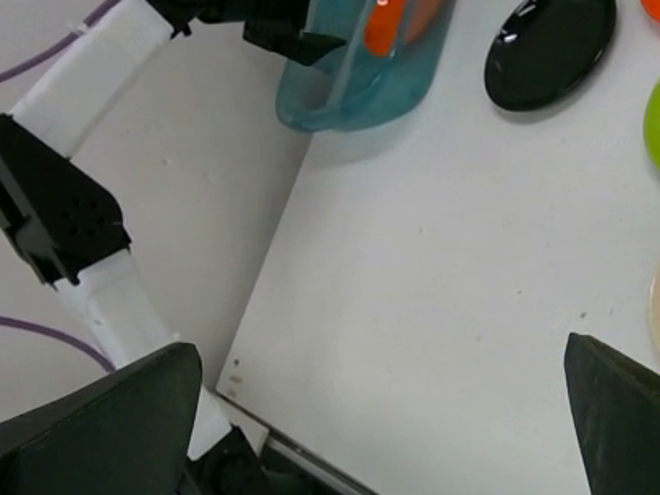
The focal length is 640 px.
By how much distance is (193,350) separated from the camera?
150 millimetres

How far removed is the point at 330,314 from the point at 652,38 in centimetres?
44.0

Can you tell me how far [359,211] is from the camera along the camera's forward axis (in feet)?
2.563

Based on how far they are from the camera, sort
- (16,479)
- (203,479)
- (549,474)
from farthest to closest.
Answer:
(203,479), (549,474), (16,479)

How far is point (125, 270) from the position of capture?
22.02 inches

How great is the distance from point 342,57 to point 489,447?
2.088 ft

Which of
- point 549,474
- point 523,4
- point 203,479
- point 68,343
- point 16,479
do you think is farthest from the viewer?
point 68,343

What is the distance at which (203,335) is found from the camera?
0.916 m

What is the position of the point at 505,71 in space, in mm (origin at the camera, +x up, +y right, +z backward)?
(182, 182, -651)

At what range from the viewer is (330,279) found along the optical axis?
77.6 cm

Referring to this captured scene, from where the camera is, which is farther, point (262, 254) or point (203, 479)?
point (262, 254)

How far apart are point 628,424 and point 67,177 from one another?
50.8cm

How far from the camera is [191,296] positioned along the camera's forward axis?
0.905 m

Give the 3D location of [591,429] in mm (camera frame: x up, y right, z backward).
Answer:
(-37, 53, -124)

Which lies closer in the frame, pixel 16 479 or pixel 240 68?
pixel 16 479

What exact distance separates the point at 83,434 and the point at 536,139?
0.562m

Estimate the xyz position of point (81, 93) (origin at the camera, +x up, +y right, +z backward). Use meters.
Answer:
(0.130, -0.207, -0.567)

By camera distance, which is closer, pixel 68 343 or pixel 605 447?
pixel 605 447

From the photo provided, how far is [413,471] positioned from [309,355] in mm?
226

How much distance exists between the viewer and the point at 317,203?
86.3cm

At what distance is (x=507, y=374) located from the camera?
523mm

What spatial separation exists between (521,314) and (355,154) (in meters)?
0.376

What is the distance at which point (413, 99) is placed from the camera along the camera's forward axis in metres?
0.765
